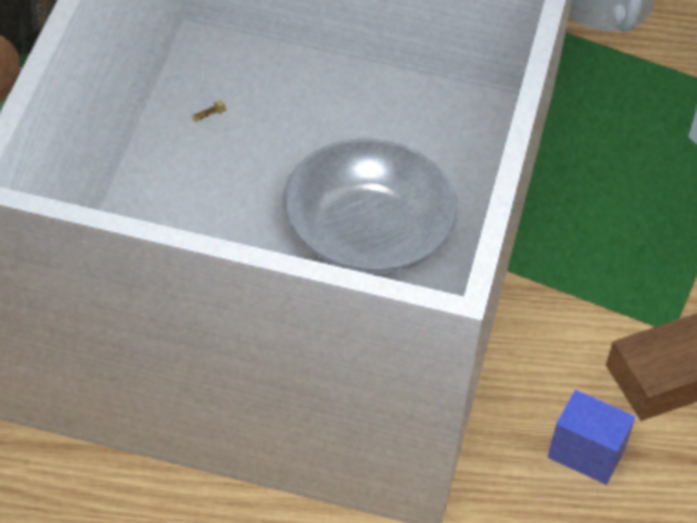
The depth of point column 357, row 149 is 138 centimetres.
Point column 138, row 178 is at a depth of 138 centimetres.
The range from the camera to point column 160, row 331 is 113 centimetres.
